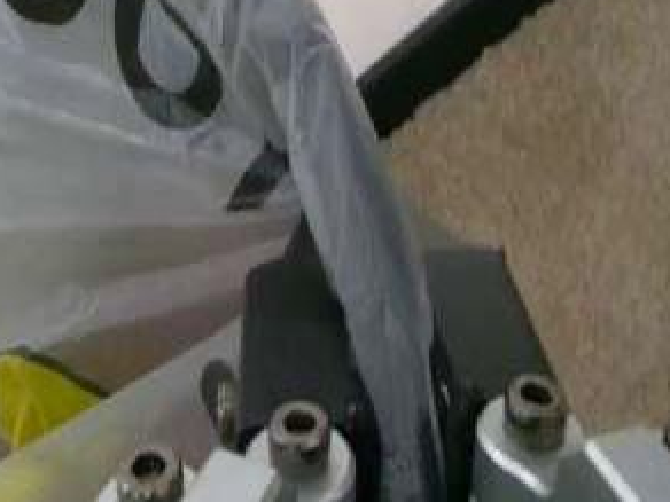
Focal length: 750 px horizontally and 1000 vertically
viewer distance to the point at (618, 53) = 515 millimeters
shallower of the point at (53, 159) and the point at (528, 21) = The point at (53, 159)
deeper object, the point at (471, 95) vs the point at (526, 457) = The point at (471, 95)
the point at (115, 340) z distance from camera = 156 millimeters
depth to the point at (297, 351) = 104 millimeters
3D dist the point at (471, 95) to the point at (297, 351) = 471 millimeters
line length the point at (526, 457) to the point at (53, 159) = 104 millimeters
